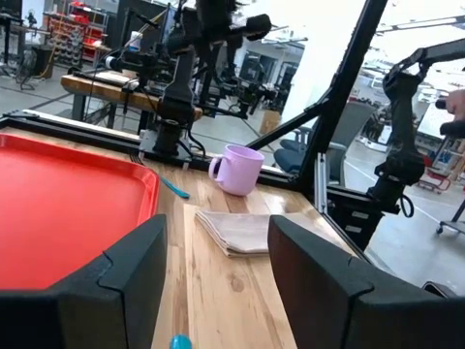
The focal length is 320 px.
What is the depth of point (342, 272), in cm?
6.6
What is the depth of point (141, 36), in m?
2.88
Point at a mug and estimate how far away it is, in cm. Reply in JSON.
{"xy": [242, 159], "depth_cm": 64.2}
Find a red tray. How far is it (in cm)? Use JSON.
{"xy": [8, 206], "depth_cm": 41.9}
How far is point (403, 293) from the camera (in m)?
0.06
